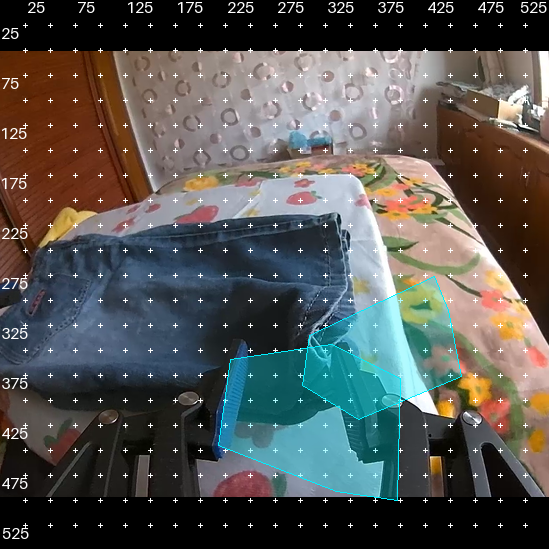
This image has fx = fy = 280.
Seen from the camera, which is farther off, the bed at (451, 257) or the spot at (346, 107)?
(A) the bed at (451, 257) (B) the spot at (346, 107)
(B) the spot at (346, 107)
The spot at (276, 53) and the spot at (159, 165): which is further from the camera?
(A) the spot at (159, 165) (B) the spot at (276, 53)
(A) the spot at (159, 165)
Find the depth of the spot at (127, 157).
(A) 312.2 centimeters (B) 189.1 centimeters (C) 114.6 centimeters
(B) 189.1 centimeters
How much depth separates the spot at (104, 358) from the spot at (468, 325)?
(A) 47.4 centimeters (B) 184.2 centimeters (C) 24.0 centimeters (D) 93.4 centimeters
(C) 24.0 centimeters
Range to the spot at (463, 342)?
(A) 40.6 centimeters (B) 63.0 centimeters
(A) 40.6 centimeters
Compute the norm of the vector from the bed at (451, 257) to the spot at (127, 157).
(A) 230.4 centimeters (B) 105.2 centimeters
(A) 230.4 centimeters
